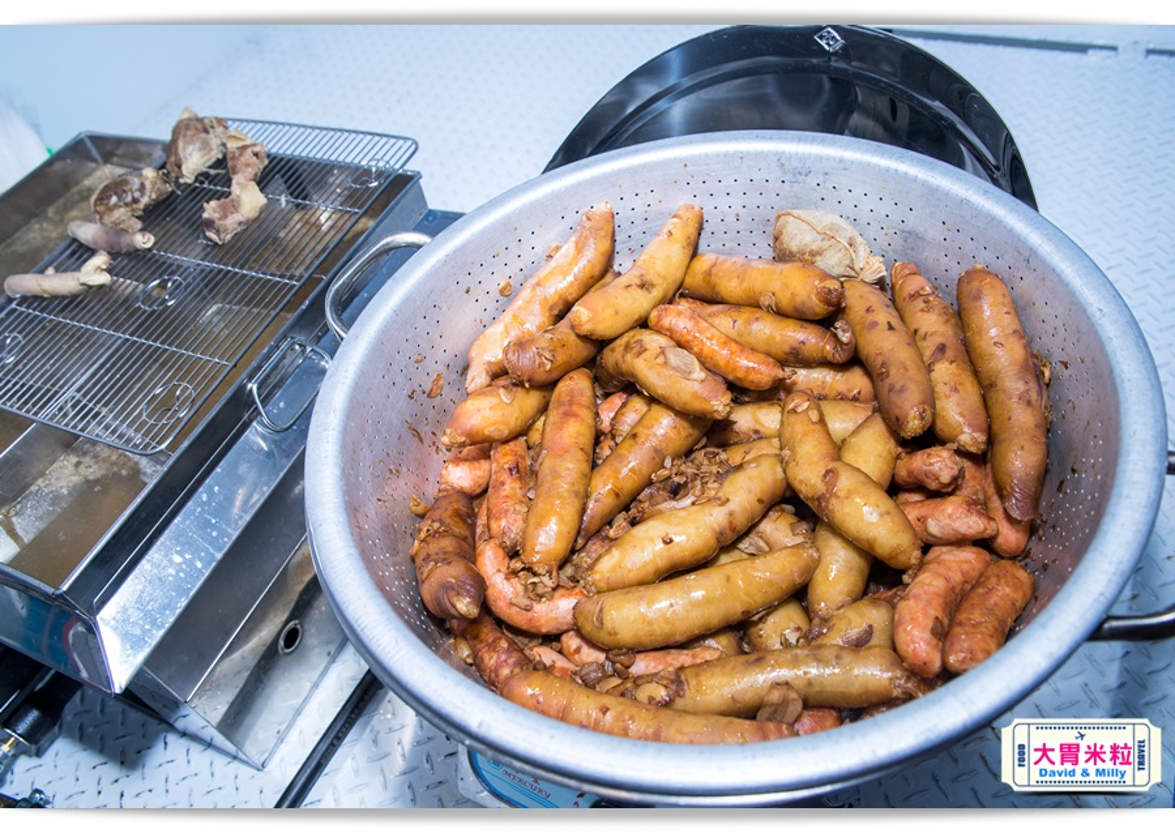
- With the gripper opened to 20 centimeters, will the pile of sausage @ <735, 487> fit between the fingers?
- No.
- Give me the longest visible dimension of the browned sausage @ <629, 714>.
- 14.8 centimeters.
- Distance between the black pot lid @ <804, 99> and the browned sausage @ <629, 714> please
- 46.8 centimeters.
